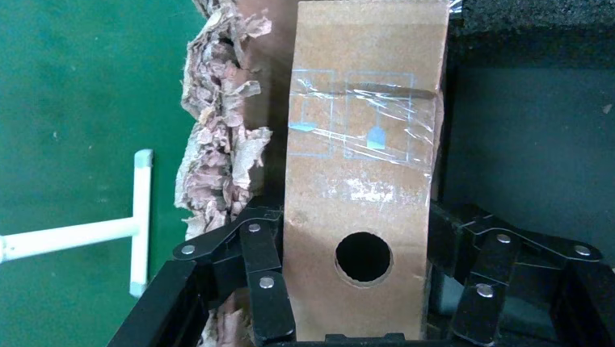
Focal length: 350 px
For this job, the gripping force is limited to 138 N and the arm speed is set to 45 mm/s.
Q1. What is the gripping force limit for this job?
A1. The gripping force limit is 138 N.

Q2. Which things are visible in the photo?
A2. The photo shows a brown cardboard object with a round hole, a white T-shaped object, ragged pinkish-grey material, a dark panel, a green surface and black gripper parts.

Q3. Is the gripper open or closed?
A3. The gripper is open, with its two sides spread apart.

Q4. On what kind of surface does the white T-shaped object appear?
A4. It appears on a plain green surface.

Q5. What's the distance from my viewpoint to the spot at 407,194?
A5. 12.7 centimeters

